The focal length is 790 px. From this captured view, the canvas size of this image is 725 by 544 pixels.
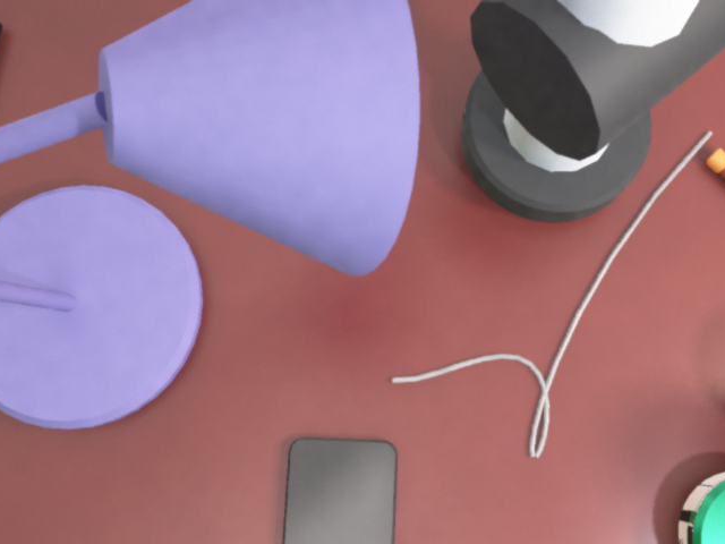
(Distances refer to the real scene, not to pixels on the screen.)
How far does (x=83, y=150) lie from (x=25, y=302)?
0.452 ft

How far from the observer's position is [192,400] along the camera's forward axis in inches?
21.54

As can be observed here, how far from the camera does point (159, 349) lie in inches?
21.15

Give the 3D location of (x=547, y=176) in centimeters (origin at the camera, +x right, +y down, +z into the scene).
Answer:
(12.6, -6.5, 53.4)

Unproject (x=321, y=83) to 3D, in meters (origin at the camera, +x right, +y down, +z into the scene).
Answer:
(-0.013, -0.062, 0.262)

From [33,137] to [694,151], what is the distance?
455 millimetres

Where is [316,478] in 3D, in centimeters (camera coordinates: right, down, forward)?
(-3.0, 13.6, 52.5)

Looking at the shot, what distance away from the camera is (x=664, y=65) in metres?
0.38

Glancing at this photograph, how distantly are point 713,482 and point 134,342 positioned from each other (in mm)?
391

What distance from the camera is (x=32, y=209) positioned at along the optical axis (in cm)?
56.2

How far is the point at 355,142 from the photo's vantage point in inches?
10.44

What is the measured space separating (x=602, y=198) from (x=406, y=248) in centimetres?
13.9

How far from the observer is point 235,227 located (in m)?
0.57

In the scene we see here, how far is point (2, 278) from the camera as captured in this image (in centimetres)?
55.2

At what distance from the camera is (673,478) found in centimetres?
52.3

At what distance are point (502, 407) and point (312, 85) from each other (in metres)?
0.34

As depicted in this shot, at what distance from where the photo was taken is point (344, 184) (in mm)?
273
